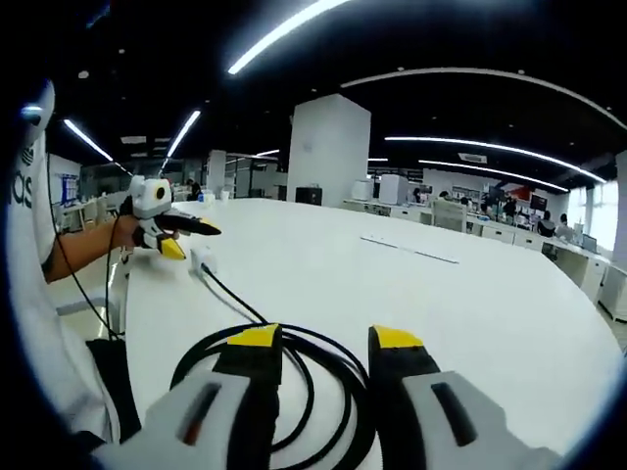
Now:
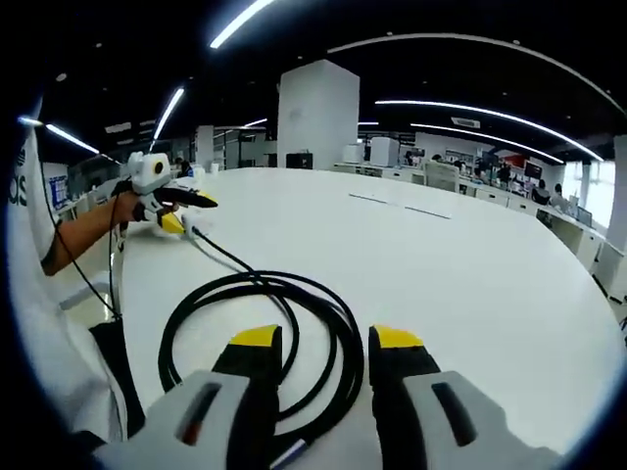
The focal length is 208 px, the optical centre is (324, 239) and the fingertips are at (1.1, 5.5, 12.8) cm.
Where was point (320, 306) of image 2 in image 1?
[333, 362]
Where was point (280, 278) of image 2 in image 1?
[291, 329]
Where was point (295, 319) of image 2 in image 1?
[309, 374]
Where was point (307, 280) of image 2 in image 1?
[319, 335]
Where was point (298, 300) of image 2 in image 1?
[311, 354]
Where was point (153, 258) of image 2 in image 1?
[157, 288]
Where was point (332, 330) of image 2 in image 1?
[346, 388]
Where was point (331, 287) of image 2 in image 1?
[343, 342]
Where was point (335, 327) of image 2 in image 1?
[349, 384]
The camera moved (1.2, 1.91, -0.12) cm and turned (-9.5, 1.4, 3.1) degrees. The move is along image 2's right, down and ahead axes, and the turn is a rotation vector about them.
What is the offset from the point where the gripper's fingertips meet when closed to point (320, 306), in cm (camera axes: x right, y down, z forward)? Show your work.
In image 1: (333, 362)
Lens distortion: too large to triangulate
Estimated depth ≈ 16.3 cm
Right of the camera ≈ -0.3 cm
Down from the camera ≈ 5.5 cm
Offset = (right, down, depth) − fingertips = (-0.3, 5.5, 16.3) − (1.1, 5.5, 12.8) = (-1.4, 0.0, 3.5) cm
Between the fingers? no
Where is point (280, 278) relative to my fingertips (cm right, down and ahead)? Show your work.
In image 1: (291, 329)
Lens distortion: too large to triangulate
Estimated depth ≈ 20.2 cm
Right of the camera ≈ -4.4 cm
Down from the camera ≈ 3.9 cm
Offset = (right, down, depth) − fingertips = (-4.4, 3.9, 20.2) − (1.1, 5.5, 12.8) = (-5.5, -1.6, 7.4) cm
Between the fingers? no
